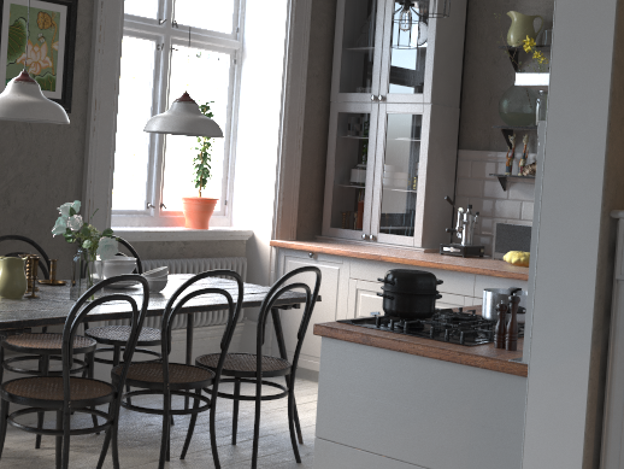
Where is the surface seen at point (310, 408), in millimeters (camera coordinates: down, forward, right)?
(966, 6005, -11)

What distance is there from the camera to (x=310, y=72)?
7.04m

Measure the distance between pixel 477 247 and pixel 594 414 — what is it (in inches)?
150

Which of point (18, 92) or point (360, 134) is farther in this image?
point (360, 134)

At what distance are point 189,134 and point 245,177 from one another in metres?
2.29

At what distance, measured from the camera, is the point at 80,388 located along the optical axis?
411cm

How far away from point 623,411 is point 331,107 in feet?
15.1

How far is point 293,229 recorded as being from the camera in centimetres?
701

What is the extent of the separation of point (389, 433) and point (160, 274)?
188 centimetres

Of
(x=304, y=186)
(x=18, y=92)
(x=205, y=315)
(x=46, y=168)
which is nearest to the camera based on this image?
(x=18, y=92)

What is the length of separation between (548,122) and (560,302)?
1.55 ft

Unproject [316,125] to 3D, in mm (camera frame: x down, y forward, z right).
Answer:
(-729, 7143, 28)

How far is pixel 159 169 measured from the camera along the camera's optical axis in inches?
259

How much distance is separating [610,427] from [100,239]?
225 centimetres

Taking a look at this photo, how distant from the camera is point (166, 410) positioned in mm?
4276

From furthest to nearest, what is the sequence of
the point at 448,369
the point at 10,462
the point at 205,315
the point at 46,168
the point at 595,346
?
the point at 205,315 → the point at 46,168 → the point at 10,462 → the point at 448,369 → the point at 595,346

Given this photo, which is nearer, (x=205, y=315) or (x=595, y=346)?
(x=595, y=346)

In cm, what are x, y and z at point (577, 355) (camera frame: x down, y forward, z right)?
(31, 279, 69)

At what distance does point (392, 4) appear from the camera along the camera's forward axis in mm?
6814

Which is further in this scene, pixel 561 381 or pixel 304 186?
pixel 304 186

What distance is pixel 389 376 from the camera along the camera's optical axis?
3.22m

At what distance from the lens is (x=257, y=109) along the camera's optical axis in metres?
6.96

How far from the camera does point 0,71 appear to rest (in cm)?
519
